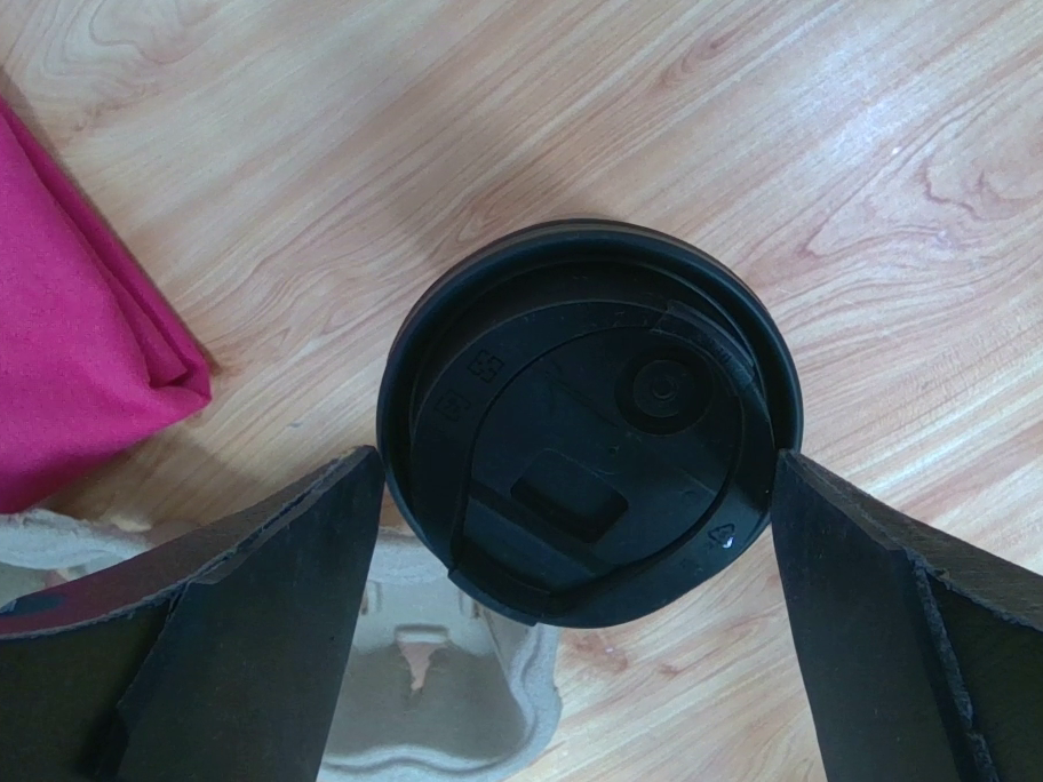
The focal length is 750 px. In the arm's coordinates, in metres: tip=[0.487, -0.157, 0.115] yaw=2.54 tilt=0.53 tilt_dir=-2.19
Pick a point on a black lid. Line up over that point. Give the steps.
Black lid: pixel (591, 414)
Going straight down, the gripper lands at: (575, 471)
Error right in the picture ≈ 0.003 m
Error up in the picture ≈ 0.015 m
Picture right, in the arm's axes = (cos(yaw), sin(yaw)) = (cos(2.54), sin(2.54)) = (-0.824, 0.566)
Picture up, in the arm's axes = (-sin(yaw), cos(yaw)) = (-0.566, -0.824)
Move = error right · picture right + error up · picture up = 0.003 · (-0.824, 0.566) + 0.015 · (-0.566, -0.824) = (-0.011, -0.011) m
Goal = tip + move = (0.487, -0.157) + (-0.011, -0.011) = (0.476, -0.168) m
Distance to move = √((-0.011)² + (-0.011)²) = 0.016 m
Lined up before moving (within 0.02 m)? 0.016 < 0.02, so yes
